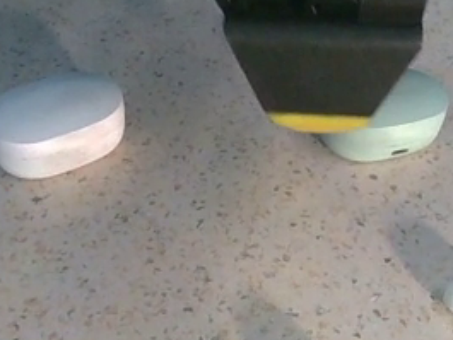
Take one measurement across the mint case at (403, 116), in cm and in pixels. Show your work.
Actual size: about 5.6 cm
Opposite edges: (342, 157), (445, 89)
Size in the image = sqrt((445 - 342)^2 + (157 - 89)^2) = 123 px
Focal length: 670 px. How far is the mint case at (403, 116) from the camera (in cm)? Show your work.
Depth = focal length * actual size / size in the image = 670 * 5.6 / 123 = 30.5 cm
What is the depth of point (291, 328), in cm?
23.7
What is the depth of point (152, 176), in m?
0.29
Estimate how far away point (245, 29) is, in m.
0.20
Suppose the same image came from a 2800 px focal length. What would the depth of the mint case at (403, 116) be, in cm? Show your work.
Depth = focal length * actual size / size in the image = 2800 * 5.6 / 123 = 127.5 cm
